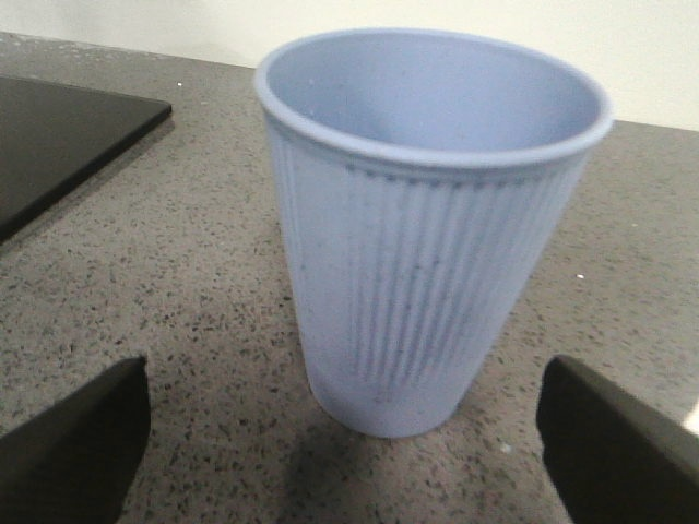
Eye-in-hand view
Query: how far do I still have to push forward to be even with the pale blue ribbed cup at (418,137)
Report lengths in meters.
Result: 0.054
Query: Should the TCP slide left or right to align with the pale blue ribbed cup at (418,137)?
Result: right
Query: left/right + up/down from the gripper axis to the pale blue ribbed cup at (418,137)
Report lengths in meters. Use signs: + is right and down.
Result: (0.018, -0.048)
